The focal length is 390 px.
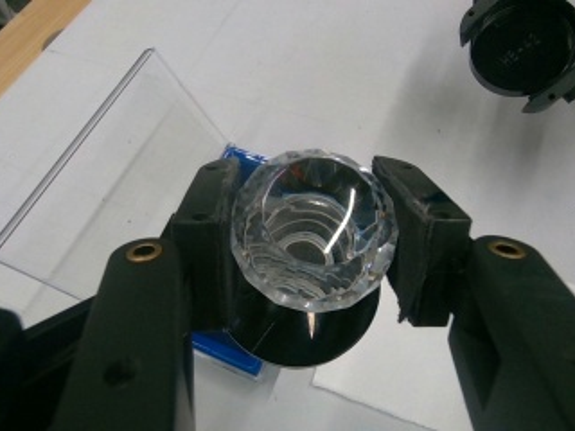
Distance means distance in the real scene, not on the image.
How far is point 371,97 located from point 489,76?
0.106m

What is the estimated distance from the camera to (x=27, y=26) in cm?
40.6

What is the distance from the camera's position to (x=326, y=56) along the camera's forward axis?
0.334 m

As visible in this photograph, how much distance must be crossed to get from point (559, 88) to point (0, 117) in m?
0.408

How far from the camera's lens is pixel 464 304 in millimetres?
77

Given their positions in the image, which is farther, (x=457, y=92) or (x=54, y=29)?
(x=54, y=29)

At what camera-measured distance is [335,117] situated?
0.304m

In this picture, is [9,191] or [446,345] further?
[9,191]

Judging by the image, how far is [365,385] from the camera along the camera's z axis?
216mm

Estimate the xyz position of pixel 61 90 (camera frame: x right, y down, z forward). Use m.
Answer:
(-0.198, -0.110, 0.340)

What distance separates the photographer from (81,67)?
0.352 m

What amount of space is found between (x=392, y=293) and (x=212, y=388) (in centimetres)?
12.0

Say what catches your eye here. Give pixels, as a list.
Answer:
- clear faceted stamp [313,230]

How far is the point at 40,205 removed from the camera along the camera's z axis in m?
0.184

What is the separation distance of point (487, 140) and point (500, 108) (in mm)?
34

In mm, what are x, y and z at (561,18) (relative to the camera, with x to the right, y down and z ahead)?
(143, -103, 203)

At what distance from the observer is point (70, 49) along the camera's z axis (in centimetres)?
36.4

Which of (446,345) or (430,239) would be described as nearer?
(430,239)
